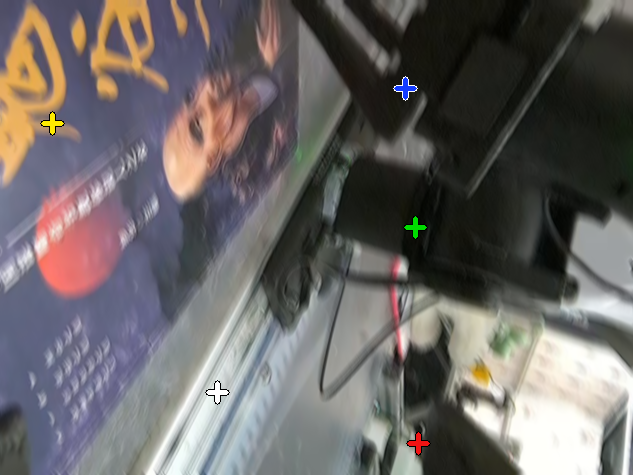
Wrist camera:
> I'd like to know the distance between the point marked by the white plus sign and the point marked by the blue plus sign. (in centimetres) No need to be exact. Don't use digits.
twenty-one centimetres
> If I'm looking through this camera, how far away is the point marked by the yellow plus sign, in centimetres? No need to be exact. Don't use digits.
twelve centimetres
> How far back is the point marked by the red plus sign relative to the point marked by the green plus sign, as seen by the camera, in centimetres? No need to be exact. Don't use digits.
sixty-nine centimetres
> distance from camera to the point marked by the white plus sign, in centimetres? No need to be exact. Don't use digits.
thirty-one centimetres
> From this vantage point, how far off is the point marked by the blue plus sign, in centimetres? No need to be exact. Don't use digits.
seventeen centimetres
